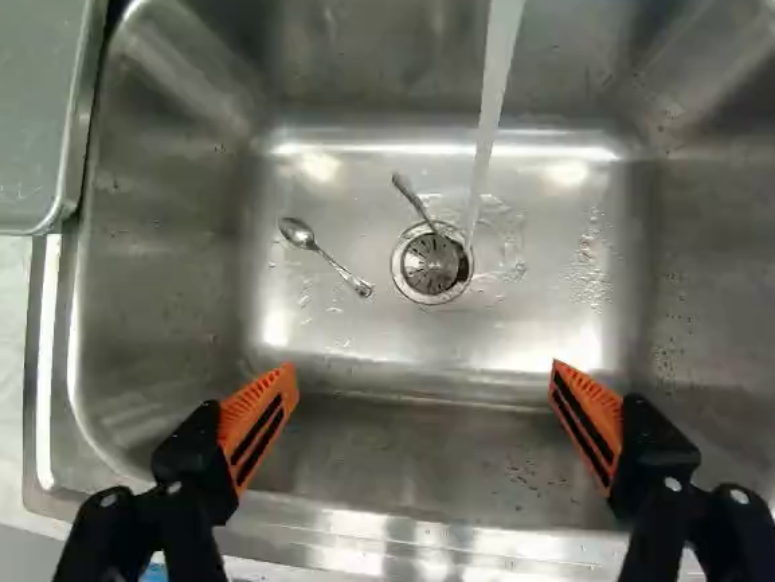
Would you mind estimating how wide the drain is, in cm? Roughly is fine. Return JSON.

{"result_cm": 11}

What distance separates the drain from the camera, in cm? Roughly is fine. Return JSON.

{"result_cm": 44}

